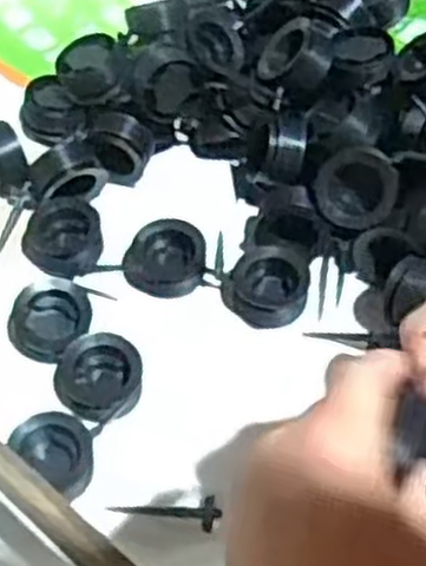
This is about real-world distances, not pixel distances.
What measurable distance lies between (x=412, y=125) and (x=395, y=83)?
0.04 m

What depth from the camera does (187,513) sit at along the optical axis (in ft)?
2.02

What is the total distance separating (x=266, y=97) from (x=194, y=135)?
0.284 ft

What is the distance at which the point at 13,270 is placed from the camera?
72.6cm

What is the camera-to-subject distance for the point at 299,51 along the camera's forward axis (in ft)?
2.46

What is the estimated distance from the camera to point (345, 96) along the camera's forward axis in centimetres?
73.8

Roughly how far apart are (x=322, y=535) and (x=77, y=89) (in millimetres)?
555

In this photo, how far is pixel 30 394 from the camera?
70.8cm

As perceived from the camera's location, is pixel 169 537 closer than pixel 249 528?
No

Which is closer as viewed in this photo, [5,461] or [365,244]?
[5,461]

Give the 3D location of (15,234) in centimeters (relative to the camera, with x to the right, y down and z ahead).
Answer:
(-16.3, -4.1, 73.8)

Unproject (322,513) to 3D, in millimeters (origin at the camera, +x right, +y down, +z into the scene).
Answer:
(34, 73, 289)

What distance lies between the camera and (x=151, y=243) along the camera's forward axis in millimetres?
721

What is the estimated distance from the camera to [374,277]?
732 mm

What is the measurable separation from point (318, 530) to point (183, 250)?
0.45m

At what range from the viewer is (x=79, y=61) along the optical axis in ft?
2.48

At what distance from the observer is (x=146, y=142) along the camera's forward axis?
0.74 meters

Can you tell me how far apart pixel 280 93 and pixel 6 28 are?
299 millimetres

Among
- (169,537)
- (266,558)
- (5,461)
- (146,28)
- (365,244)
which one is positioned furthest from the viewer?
(146,28)

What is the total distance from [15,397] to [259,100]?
1.029 ft

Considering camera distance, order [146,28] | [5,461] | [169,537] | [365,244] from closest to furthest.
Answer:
1. [5,461]
2. [169,537]
3. [365,244]
4. [146,28]

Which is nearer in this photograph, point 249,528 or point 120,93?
point 249,528

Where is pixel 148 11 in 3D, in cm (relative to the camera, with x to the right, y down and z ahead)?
(-5.7, -24.0, 78.9)
